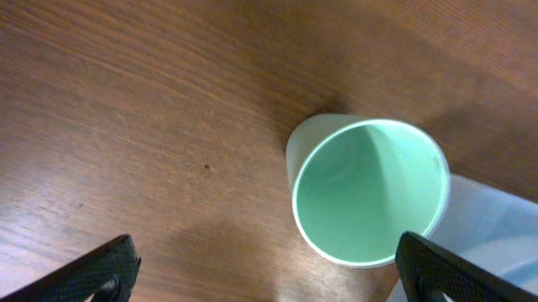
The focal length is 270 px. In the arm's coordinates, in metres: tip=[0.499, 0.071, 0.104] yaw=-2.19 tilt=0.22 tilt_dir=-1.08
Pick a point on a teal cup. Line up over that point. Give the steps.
Teal cup: pixel (368, 173)
Where the gripper would land: (254, 156)
Error right in the picture ~ 0.079 m
Error up in the picture ~ -0.008 m
Picture right, in the arm's axes = (cos(yaw), sin(yaw)) = (cos(-2.19), sin(-2.19)) = (-0.580, -0.814)
Picture up, in the arm's axes = (-sin(yaw), cos(yaw)) = (0.814, -0.580)
Move = error right * picture right + error up * picture up = 0.079 * (-0.580, -0.814) + (-0.008) * (0.814, -0.580) = (-0.052, -0.060) m
New position = tip + move = (0.499, 0.071) + (-0.052, -0.060) = (0.447, 0.011) m
Distance to move = sqrt((-0.052)**2 + (-0.060)**2) = 0.079 m
Lined up to begin with (within 0.02 m)? 0.079 >= 0.02, so no
